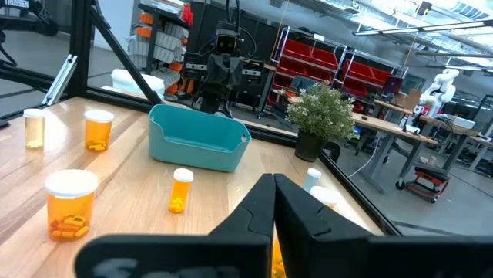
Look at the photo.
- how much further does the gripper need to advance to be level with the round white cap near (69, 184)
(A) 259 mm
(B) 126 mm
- (B)
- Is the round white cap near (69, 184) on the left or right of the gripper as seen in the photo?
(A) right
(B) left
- (B)
